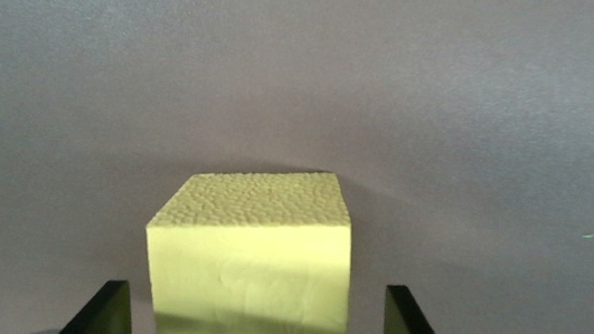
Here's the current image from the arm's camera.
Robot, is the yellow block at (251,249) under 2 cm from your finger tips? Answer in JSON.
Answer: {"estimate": false}
